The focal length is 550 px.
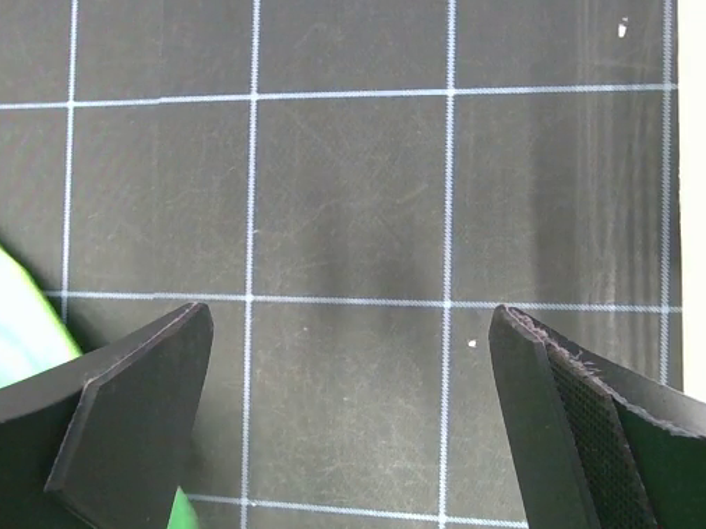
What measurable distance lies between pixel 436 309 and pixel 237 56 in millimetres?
172

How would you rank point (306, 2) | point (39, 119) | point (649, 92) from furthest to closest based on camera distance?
point (39, 119) → point (306, 2) → point (649, 92)

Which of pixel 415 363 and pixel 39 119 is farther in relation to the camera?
pixel 39 119

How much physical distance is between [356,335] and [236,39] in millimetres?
172

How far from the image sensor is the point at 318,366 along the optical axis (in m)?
0.286

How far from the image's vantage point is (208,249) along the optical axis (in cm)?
29.6

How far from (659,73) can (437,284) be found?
14.9cm

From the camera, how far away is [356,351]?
28.3 cm

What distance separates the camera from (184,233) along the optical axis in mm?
298

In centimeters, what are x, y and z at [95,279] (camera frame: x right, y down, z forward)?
(-14.4, 0.9, 30.6)

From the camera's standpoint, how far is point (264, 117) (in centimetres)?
29.2

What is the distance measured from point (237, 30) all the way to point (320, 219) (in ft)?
0.374

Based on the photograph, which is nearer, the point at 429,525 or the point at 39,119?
the point at 429,525

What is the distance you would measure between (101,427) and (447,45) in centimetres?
25.1

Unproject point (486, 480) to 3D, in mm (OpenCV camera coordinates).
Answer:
(67, 108, 273)

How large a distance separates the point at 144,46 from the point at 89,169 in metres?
0.075

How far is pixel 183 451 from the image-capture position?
12.9 cm

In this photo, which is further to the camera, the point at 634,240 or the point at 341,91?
the point at 341,91

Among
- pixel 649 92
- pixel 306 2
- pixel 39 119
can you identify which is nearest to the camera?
pixel 649 92

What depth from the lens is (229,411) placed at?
0.963ft

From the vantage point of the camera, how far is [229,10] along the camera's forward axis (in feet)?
0.970

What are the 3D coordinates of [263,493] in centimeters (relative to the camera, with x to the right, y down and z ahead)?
(-4.8, 12.1, 29.0)

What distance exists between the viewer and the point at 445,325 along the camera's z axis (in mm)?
277
